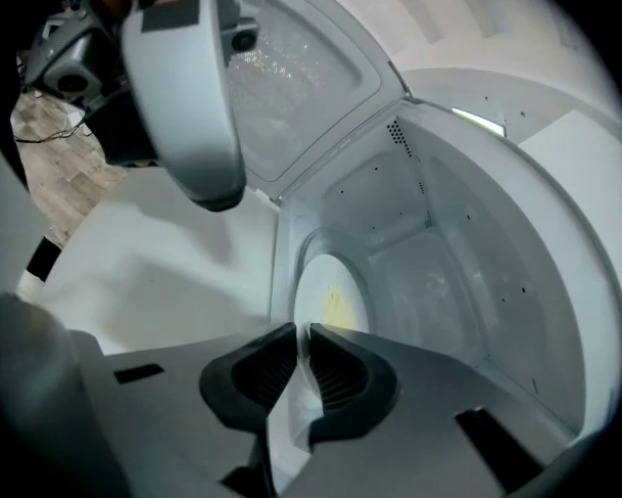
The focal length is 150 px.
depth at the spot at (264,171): 20.5 centimetres
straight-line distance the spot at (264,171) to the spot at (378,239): 28.4 centimetres
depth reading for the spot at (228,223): 18.6 centimetres
